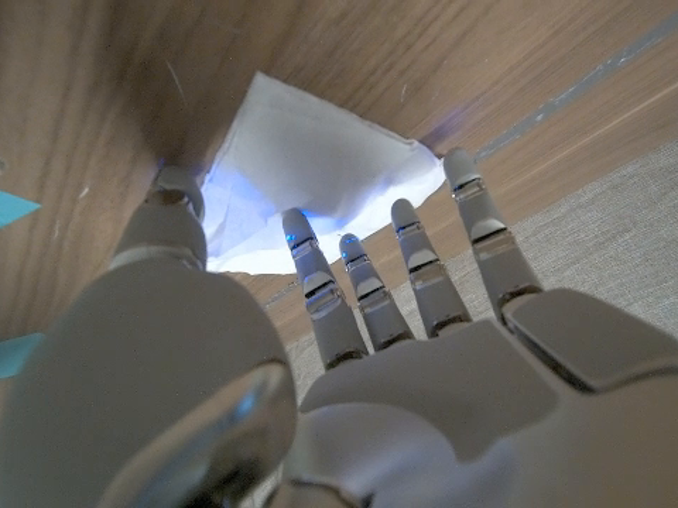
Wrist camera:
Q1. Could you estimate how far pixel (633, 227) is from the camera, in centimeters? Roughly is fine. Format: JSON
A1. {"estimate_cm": 35}

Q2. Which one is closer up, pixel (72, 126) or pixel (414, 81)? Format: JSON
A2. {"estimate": "pixel (72, 126)"}

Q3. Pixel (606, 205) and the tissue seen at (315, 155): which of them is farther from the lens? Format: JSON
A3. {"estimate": "pixel (606, 205)"}

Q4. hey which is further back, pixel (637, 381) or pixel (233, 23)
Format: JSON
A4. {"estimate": "pixel (233, 23)"}

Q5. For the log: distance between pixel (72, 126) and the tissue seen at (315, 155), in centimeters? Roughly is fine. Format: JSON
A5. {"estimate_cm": 8}

